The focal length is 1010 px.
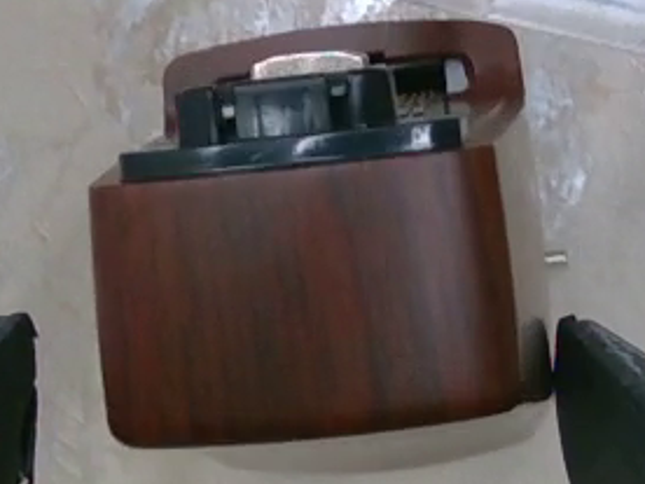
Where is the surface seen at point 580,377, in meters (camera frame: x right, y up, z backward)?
(0.035, -0.018, -0.136)

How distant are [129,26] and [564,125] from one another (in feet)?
0.43

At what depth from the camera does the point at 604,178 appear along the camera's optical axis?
0.931 feet

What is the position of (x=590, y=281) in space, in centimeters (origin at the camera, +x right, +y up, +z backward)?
(7.5, -1.1, -28.3)

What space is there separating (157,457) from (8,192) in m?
0.09

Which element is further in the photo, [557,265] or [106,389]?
[557,265]

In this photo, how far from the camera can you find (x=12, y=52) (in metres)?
0.30

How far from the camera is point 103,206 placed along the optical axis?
9.3 cm

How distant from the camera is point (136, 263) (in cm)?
9.2

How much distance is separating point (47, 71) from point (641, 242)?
0.18 meters

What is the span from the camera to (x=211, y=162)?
92 millimetres

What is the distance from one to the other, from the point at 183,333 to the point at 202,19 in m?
0.22

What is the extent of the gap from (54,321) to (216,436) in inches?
8.44

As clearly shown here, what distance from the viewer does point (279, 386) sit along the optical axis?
8.9cm

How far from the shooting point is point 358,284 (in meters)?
0.09

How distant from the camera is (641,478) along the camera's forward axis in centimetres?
11.0

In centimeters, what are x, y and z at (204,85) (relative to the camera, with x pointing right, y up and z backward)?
(-1.2, 1.6, -10.1)

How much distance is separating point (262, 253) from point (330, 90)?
0.02m

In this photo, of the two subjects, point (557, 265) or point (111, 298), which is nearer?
point (111, 298)

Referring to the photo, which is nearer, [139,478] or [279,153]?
[279,153]

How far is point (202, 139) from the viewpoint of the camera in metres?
0.10
